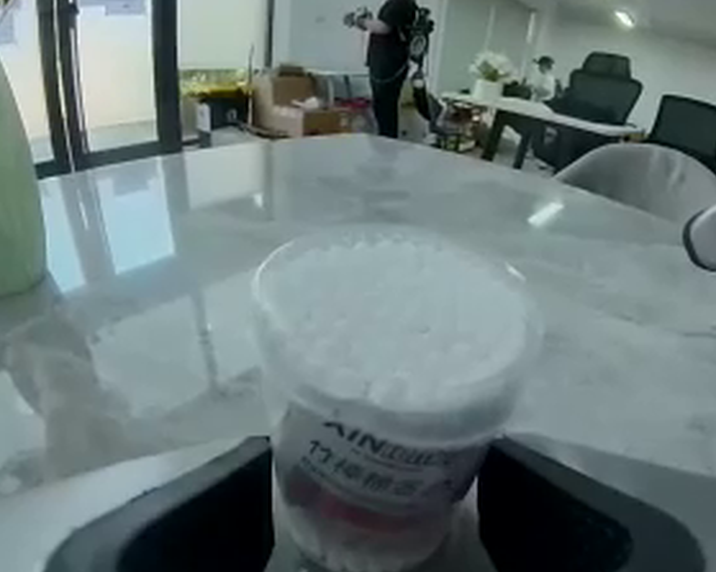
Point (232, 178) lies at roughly 0.4 metres from the camera.
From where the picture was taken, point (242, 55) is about 2.8 metres away.
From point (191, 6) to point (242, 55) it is 0.6 metres.
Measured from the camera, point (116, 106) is 2.3 metres away.
